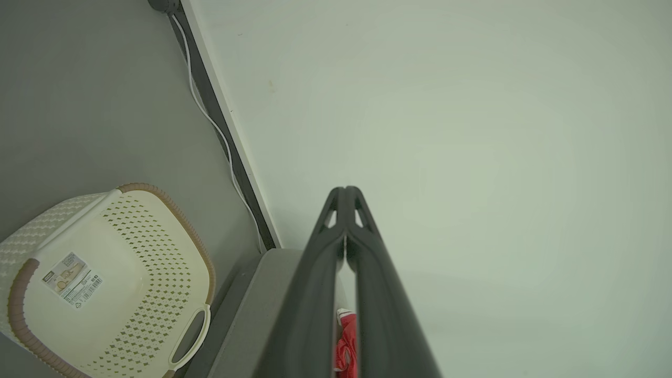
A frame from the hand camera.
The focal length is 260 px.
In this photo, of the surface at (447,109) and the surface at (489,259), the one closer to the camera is the surface at (447,109).
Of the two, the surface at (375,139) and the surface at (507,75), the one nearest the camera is the surface at (507,75).
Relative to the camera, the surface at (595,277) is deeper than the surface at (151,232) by 9 inches.
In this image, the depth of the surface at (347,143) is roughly 24 inches.
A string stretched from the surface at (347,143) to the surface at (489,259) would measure 19 inches.
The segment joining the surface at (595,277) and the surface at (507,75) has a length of 24 inches.
